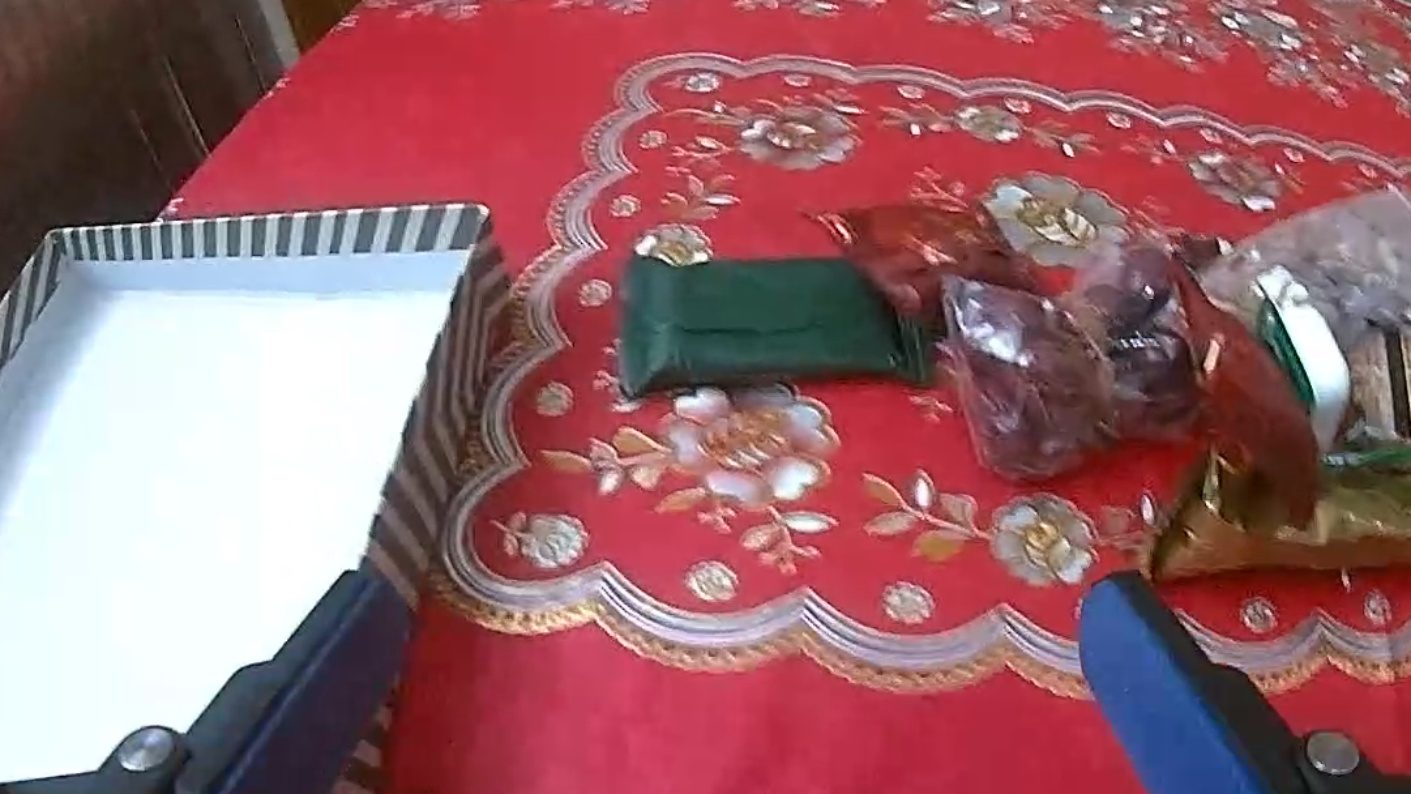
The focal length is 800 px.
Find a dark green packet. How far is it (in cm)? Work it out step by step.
Position in the image: (728, 320)
Edge pixels: (621, 325), (920, 325)
Apparent size = 920 - 621 = 299 px
True size ≈ 9.1 cm
Depth = focal length * true size / apparent size = 800 * 9.1 / 299 = 24.3 cm
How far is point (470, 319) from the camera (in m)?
0.222
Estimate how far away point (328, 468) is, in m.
0.217
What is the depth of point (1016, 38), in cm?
37.7
